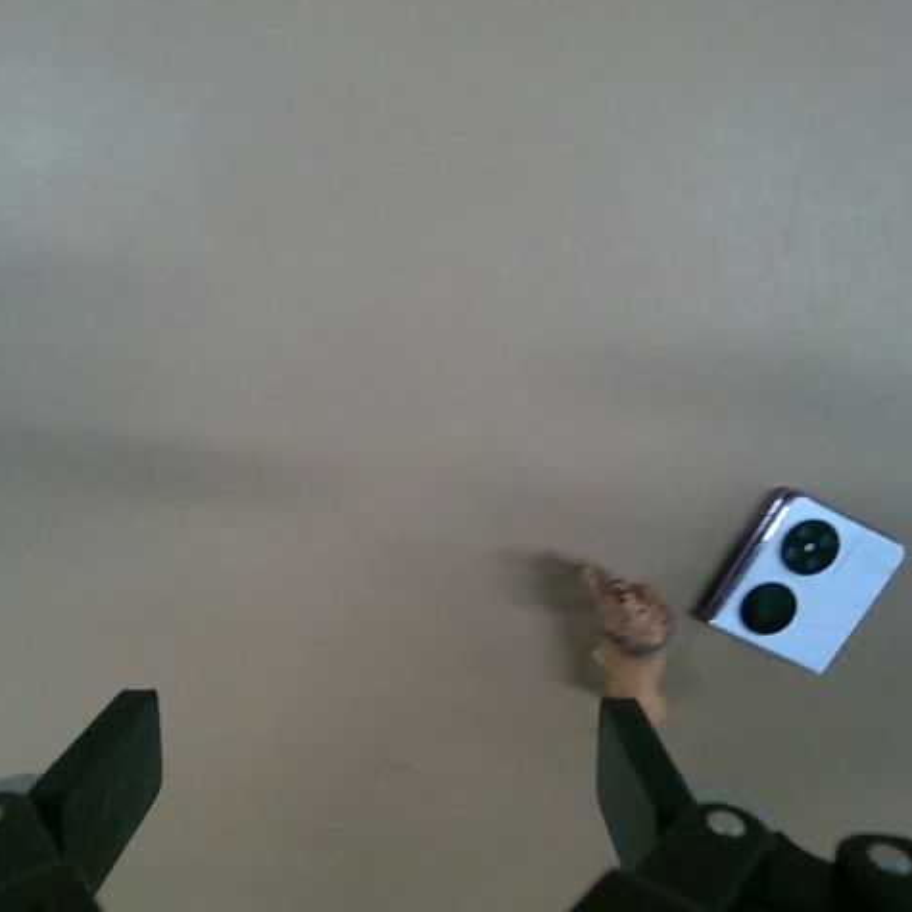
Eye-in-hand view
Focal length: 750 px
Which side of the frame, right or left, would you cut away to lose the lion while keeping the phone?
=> left
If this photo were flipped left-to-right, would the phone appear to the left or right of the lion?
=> left
